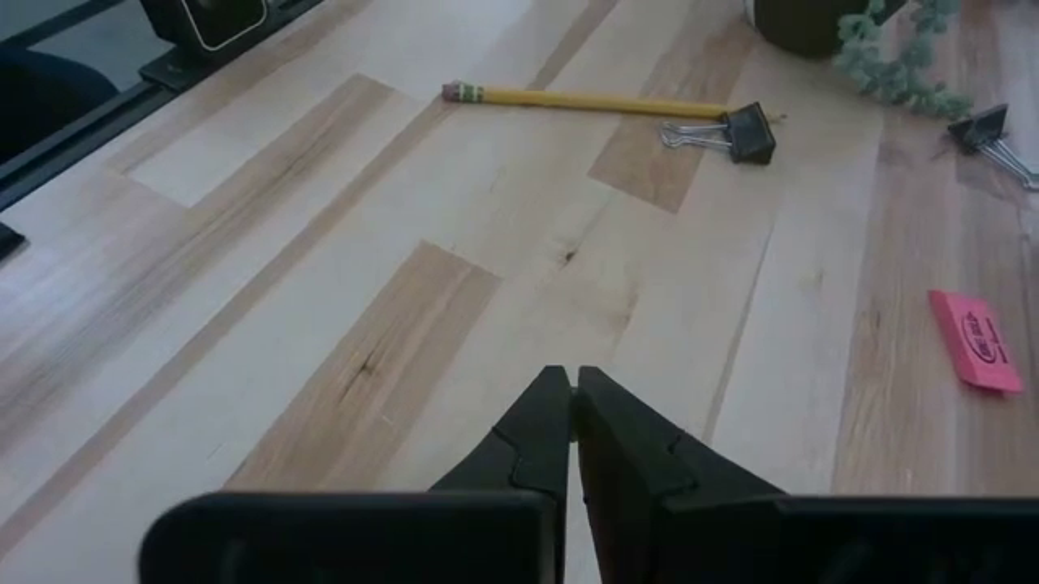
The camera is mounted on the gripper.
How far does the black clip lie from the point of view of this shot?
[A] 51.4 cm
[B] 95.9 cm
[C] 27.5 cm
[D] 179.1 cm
[C] 27.5 cm
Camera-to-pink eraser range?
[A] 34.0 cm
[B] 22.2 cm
[B] 22.2 cm
